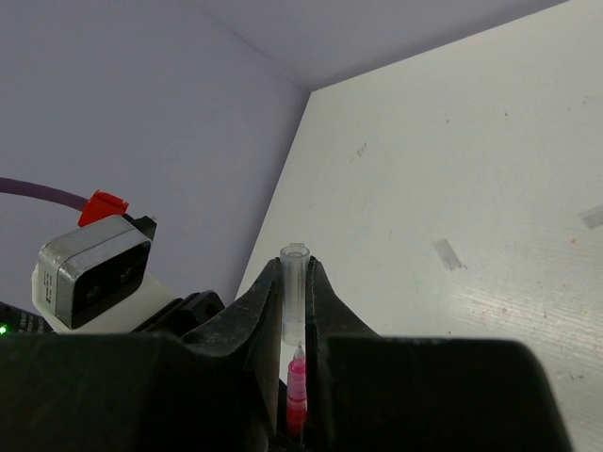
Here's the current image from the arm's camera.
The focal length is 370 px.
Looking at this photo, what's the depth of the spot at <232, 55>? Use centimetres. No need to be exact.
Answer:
It's roughly 78 cm from the lens.
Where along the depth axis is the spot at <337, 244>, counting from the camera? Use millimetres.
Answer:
About 603 mm.
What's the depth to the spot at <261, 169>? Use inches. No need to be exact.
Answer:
33 in or so.
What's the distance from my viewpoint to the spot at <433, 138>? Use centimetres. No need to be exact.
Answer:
52 cm.
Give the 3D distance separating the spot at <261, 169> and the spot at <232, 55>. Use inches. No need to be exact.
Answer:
It comes to 10 in.
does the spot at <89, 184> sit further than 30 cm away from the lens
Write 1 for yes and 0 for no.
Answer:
1
